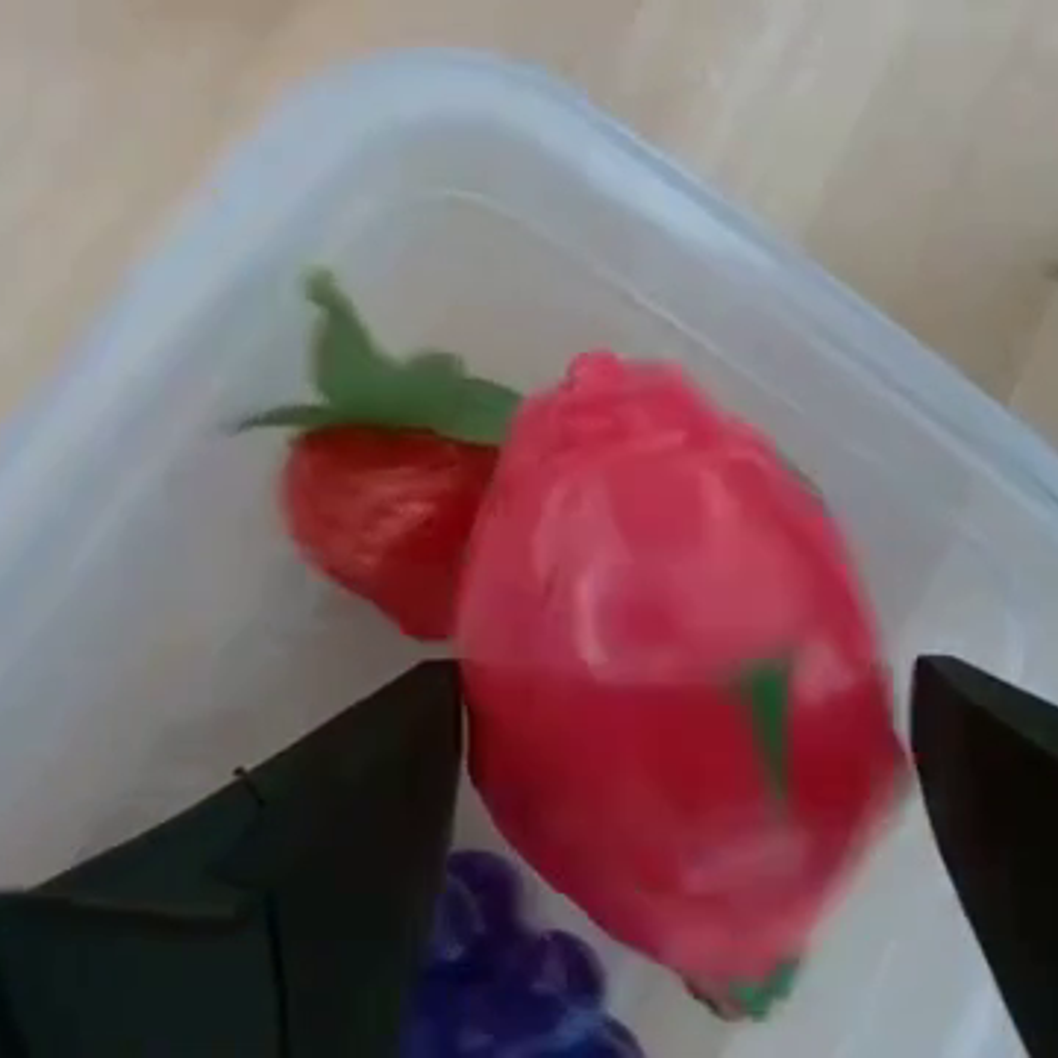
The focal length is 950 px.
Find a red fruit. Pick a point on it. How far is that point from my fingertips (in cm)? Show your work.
Where the fingertips would meet: pixel (680, 694), depth ≈ 10.9 cm
Red fruit: pixel (689, 759), depth ≈ 8.7 cm
Forward = object depth - fingertip depth = 8.7 - 10.9 = -2.2 cm
Right of the fingertips ≈ -0.1 cm
Down from the fingertips ≈ 0.2 cm
Distance = sqrt(forward^2 + right^2 + down^2) = sqrt((-2.2)^2 + (-0.1)^2 + 0.2^2) = 2.2 cm
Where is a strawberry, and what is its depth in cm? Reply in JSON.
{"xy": [389, 468], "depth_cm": 11.8}
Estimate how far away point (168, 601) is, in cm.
13.8
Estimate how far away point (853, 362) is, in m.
0.170
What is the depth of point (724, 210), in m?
0.164
